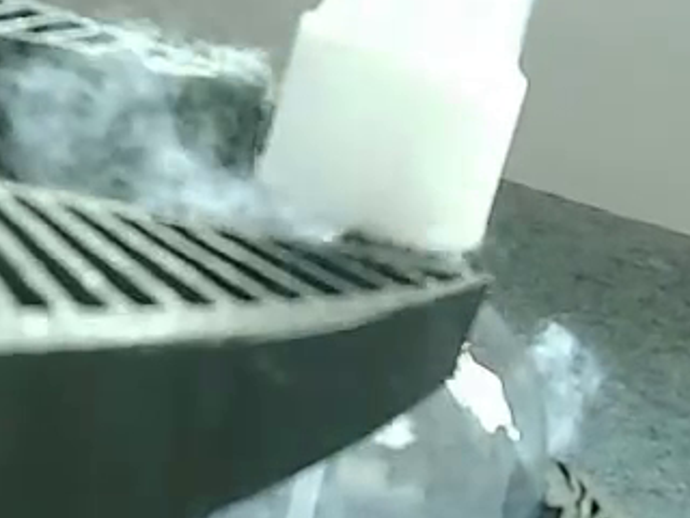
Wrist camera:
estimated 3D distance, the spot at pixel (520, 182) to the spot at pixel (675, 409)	16.9 cm
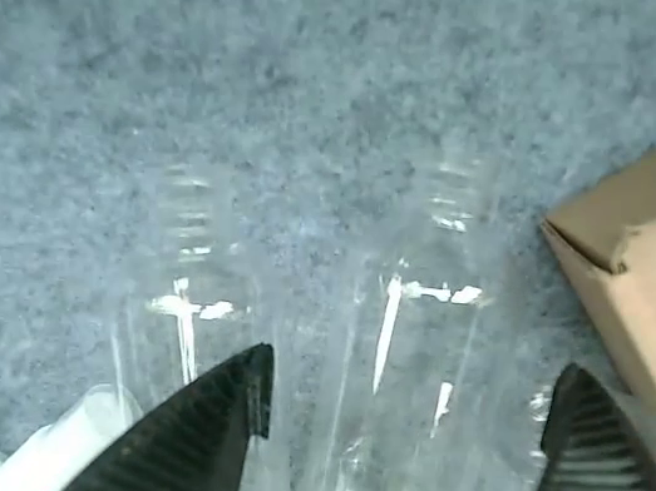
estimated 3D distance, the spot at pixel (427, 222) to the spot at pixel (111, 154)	8.0 cm
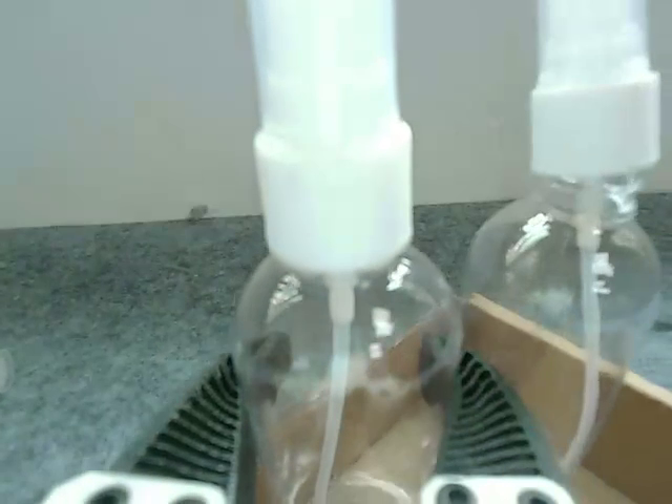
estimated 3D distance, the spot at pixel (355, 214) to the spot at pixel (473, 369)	5.7 cm
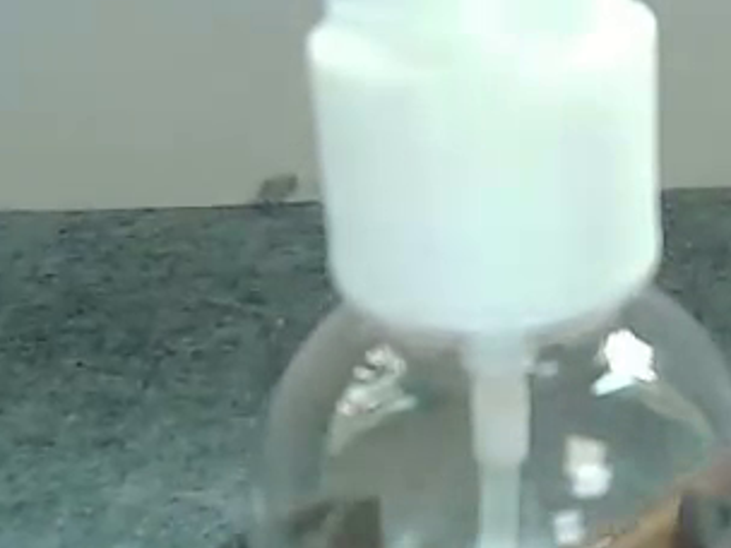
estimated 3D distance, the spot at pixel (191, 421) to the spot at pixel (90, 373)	3.1 cm
